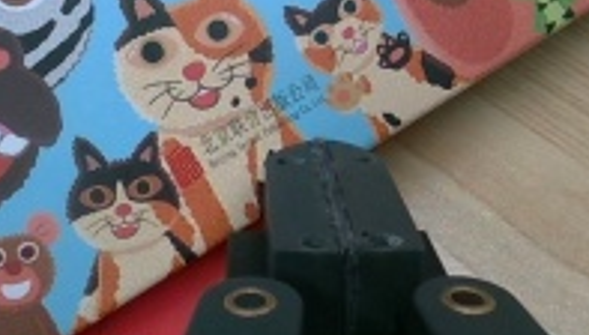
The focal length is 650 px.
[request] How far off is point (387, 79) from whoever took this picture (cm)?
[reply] 10.1 centimetres
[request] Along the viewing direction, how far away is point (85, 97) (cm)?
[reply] 8.8 centimetres
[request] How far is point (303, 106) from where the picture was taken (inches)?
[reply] 3.8 inches
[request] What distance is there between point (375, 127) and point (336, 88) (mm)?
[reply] 9 millimetres
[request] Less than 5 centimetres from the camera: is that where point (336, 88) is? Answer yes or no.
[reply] no
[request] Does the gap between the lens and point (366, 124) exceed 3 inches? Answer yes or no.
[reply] yes
